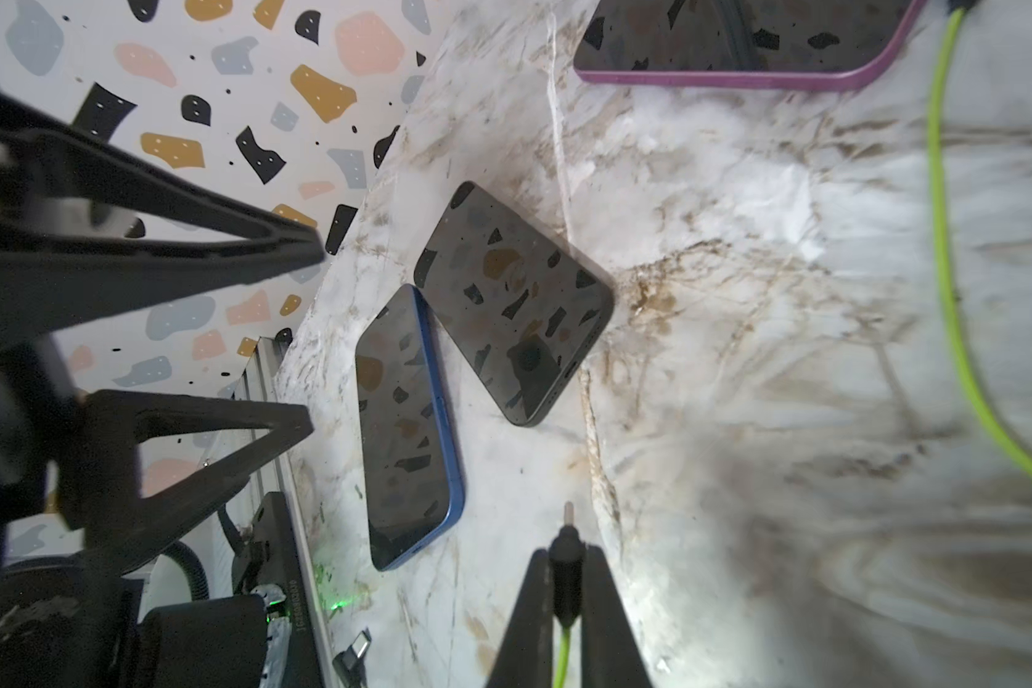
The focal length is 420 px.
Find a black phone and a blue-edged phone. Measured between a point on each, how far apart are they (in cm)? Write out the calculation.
Black phone: pixel (521, 306), depth ≈ 19.9 cm
Blue-edged phone: pixel (410, 455), depth ≈ 22.0 cm
Gap across the image ≈ 9.5 cm
Depth gap = 22.0 − 19.9 = 2.1 cm
Total distance = √(gap across the image² + depth gap²) = √(9.5² + 2.1²) = 9.7 cm
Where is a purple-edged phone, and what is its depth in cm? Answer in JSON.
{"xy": [709, 26], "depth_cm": 17.2}
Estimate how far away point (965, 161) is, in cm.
11.3
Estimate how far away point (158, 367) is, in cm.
42.4
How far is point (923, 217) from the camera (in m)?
0.116
